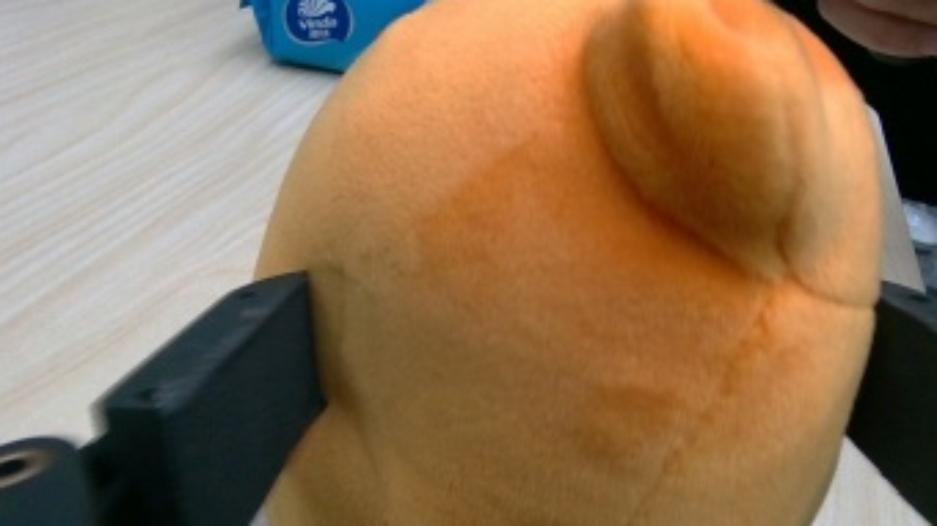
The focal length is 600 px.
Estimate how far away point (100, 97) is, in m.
0.277
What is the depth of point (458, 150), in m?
0.072
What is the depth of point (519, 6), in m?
0.077
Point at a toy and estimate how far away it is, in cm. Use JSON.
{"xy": [580, 290], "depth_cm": 6.8}
